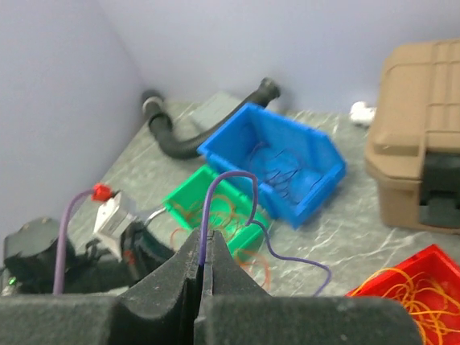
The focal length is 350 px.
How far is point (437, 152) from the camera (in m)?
0.404
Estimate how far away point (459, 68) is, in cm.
45.4
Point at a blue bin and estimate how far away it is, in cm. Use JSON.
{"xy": [266, 145], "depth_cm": 79.0}
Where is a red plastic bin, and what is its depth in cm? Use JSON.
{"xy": [432, 263], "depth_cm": 48.1}
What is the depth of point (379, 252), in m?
0.567
